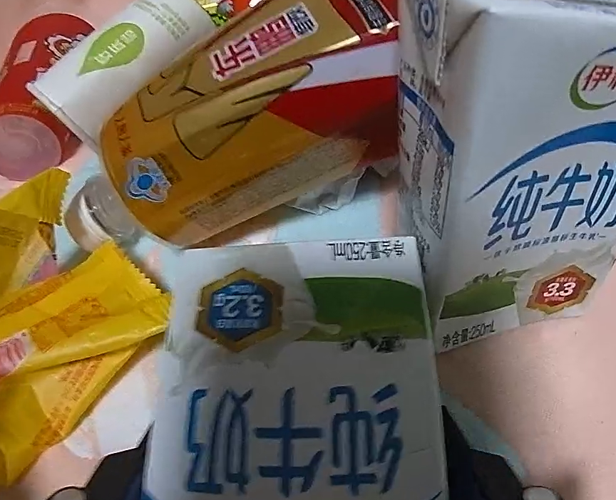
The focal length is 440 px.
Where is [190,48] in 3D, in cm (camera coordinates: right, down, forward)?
(-4.0, -7.1, 13.8)

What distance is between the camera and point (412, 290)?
0.105m

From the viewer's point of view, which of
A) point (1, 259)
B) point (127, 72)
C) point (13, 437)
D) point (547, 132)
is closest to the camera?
point (547, 132)

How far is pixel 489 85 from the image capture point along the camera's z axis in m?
0.067

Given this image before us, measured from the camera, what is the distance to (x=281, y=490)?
0.077 meters

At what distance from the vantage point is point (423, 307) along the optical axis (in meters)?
0.102

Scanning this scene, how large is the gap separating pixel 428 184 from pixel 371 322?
1.37 inches

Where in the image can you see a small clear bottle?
(99, 216)

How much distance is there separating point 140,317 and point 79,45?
13.9 cm

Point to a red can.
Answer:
(31, 102)

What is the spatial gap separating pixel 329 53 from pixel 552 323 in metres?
0.115

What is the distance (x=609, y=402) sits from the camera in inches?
4.54

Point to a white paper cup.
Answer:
[131, 53]

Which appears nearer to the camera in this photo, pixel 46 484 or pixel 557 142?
pixel 557 142

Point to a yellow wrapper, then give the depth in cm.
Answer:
[45,337], 13.1 cm

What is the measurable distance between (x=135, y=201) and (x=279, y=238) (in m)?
0.061

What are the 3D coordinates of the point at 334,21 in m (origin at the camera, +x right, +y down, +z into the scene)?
(0.008, -0.066, 0.114)

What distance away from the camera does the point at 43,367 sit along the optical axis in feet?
0.408

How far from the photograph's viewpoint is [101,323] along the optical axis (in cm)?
13.5

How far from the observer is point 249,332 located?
3.97 inches
